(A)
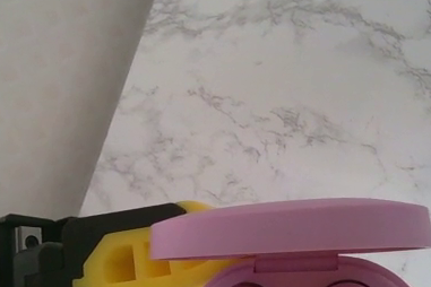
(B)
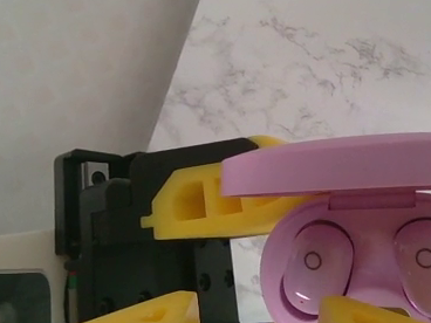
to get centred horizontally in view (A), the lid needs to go left.
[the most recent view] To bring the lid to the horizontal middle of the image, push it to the left.
